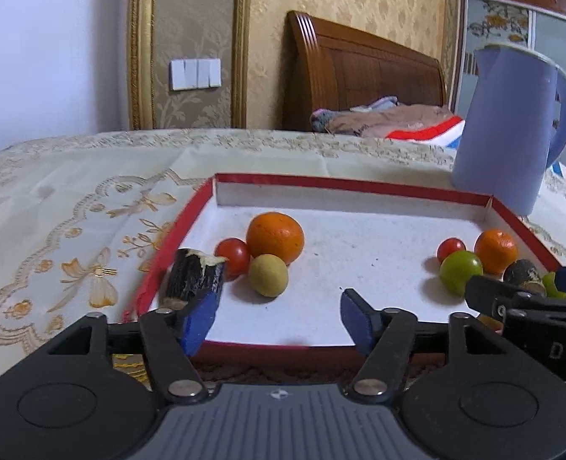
[INFO] the spot at pixel (390,273) vs the spot at pixel (81,130) farther: The spot at pixel (81,130).
[INFO] depth order the spot at pixel (105,68) vs the spot at pixel (201,79) - farther: The spot at pixel (201,79).
[INFO] true distance the spot at pixel (111,262) to the spot at pixel (201,79): 81.5 centimeters.
[INFO] distance between the spot at pixel (81,130) and the spot at pixel (80,257): 72.4 centimeters.
